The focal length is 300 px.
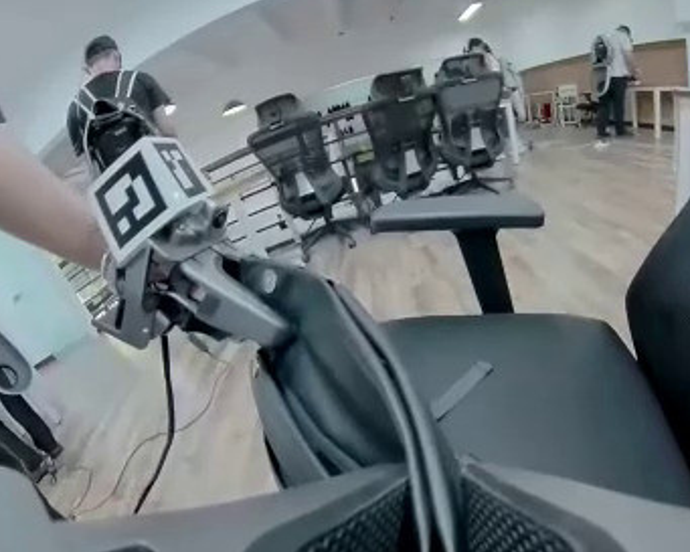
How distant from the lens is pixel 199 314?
9.99 inches

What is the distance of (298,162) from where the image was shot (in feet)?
7.229

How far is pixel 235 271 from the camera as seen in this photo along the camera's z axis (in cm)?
29.7

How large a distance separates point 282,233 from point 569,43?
225.85 inches

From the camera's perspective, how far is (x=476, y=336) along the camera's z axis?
0.419 m

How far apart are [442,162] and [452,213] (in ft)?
7.023

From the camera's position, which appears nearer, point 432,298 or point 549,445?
point 549,445

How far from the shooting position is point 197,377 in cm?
164.4

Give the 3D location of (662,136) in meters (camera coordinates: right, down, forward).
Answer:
(4.198, -2.165, 2.568)

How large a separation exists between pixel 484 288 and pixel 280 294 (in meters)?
0.332

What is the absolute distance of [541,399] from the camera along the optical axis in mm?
305

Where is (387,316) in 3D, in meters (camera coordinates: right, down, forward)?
(0.195, 0.190, 1.419)

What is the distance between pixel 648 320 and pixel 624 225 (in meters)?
1.558

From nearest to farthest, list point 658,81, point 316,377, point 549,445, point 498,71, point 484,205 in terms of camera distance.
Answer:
point 316,377, point 549,445, point 484,205, point 498,71, point 658,81

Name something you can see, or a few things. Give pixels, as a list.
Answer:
- bag (320, 364)

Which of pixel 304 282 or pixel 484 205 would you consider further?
pixel 484 205

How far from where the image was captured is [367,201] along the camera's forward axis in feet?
8.667

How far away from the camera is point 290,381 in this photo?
0.256 metres
